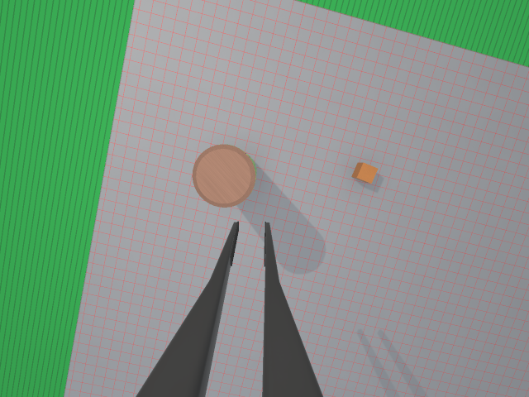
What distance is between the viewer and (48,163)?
1.216 meters

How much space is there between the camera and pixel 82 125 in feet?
3.930

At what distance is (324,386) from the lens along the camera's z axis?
40.1 centimetres

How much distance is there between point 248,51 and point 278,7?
0.062m

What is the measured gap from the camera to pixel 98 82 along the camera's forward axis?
3.861 ft

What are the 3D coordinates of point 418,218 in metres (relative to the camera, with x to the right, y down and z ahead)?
(0.208, 0.027, 0.372)

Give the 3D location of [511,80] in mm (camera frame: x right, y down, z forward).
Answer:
(317, -151, 352)

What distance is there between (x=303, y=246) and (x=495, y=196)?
0.268 meters

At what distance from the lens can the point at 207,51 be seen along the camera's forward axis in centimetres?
33.9

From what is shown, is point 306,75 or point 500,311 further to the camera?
point 500,311

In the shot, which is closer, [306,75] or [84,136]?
[306,75]

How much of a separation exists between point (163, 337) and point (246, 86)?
14.19 inches

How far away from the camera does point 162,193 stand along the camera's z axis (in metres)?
0.360

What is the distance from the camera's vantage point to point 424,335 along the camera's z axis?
0.394 m

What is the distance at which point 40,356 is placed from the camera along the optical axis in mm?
1332

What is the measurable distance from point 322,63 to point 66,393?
57.5cm

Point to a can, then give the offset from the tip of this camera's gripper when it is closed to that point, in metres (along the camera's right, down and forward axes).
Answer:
(224, 175), offset (-0.025, -0.036, 0.053)

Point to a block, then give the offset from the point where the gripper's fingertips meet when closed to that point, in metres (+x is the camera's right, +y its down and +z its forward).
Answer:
(364, 172), offset (0.133, -0.049, 0.170)
